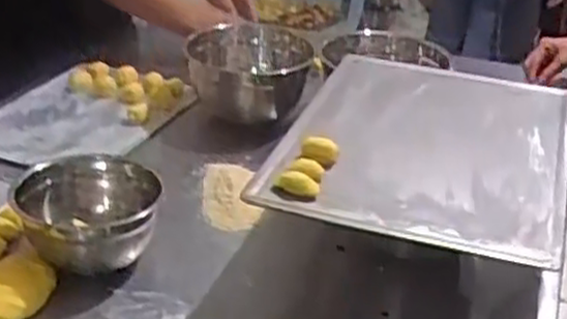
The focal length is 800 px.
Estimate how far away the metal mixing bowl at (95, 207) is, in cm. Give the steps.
Edge pixels: (7, 196), (161, 196)
Real size ≈ 18.4 cm
Apparent size = 161 - 7 = 154 px
Depth = focal length * real size / apparent size = 800 * 18.4 / 154 = 95.6 cm
